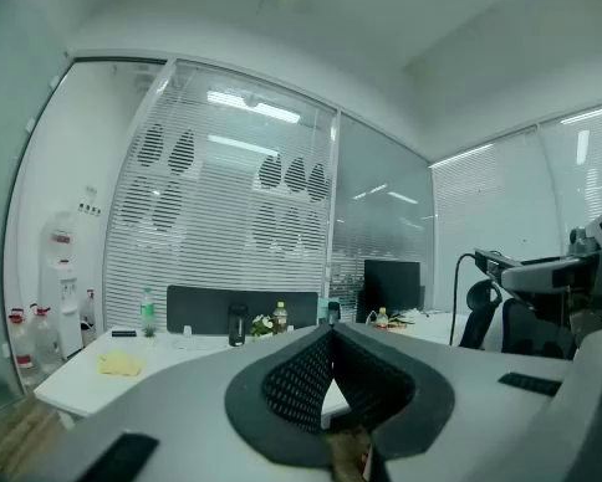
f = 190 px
Input: I want to know how far the point at (388,285) is from the camera. [centimeters]
Output: 114.4
Input: Can you tell how much farther the camera is from the point at (341,298) than from the point at (332,328) in centimeters?
Output: 110.9
Input: I wonder if the point at (285,137) is further away from the camera than the point at (407,123). Yes or no?
Output: no
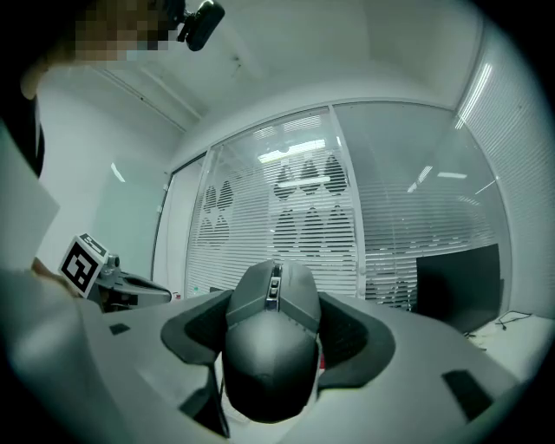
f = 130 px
Input: I want to know how far the point at (285,282) is from the camera. [centimeters]
Output: 9.4
Input: Can you tell how much farther the camera is from the point at (357,188) than from the point at (267,338) in centimeters?
Output: 52.3
Input: I wonder if the point at (203,184) is further away from the camera than the point at (392,215). Yes or no?
Output: yes
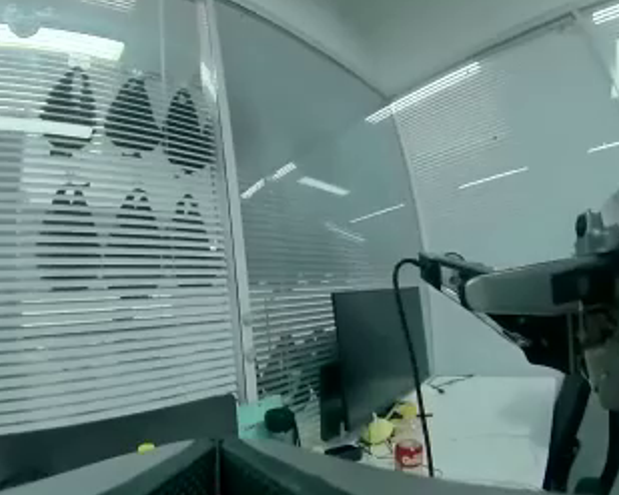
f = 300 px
Input: I want to know how far the point at (15,363) is from the camera. [centimeters]
Output: 34.5
Input: I wonder if the point at (433,265) is further away from the camera than the point at (49,281). Yes or no?
Output: no
